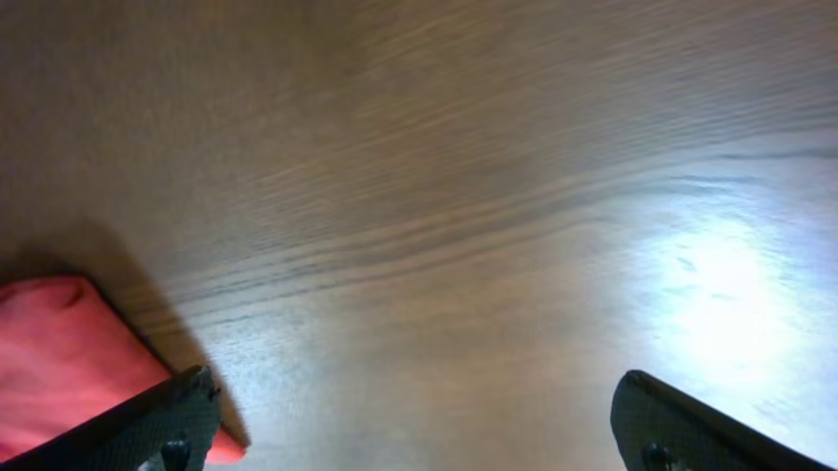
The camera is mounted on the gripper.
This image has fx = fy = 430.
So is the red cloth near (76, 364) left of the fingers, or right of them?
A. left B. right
A.
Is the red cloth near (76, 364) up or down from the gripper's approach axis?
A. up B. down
B.
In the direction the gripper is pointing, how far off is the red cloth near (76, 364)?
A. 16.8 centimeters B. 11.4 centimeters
B.
